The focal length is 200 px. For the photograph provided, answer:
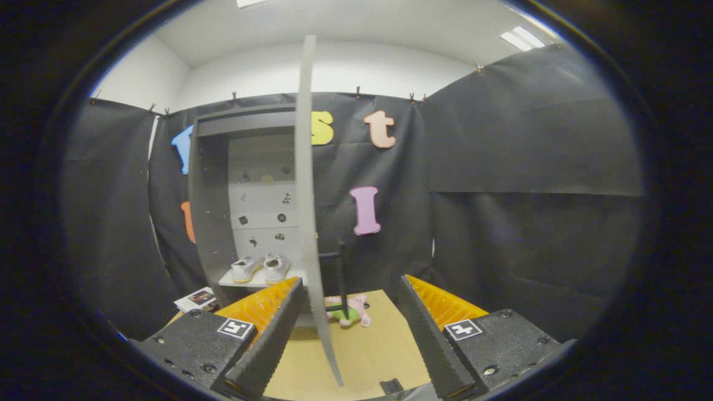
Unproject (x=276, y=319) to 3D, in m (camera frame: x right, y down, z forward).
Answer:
(-0.043, 0.074, 0.084)

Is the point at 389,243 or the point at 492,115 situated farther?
the point at 389,243

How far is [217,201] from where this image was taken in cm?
62.0

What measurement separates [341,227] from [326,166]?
0.417m

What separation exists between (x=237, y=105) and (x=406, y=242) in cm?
154.4

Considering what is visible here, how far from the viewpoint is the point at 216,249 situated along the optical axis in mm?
562

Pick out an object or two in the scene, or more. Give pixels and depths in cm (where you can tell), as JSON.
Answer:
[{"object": "tan counter", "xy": [367, 353], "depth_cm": 52.8}, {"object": "shoes", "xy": [276, 270], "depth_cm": 59.0}, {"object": "dark upright post", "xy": [340, 273]}, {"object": "shoe cabinet door", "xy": [307, 188]}]

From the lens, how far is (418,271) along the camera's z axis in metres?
1.275

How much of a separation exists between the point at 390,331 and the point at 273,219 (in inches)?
29.67

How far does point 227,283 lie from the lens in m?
0.515

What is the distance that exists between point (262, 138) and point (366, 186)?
2.205ft

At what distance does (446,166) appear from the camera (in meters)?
1.122

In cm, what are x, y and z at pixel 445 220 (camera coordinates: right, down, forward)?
(56.2, 13.6, 116.3)

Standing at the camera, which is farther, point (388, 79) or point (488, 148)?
point (388, 79)

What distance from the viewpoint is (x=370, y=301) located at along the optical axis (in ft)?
3.198

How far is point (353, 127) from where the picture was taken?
46.85 inches

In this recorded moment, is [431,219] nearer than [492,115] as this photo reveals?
No

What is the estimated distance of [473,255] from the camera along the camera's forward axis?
96.2 centimetres
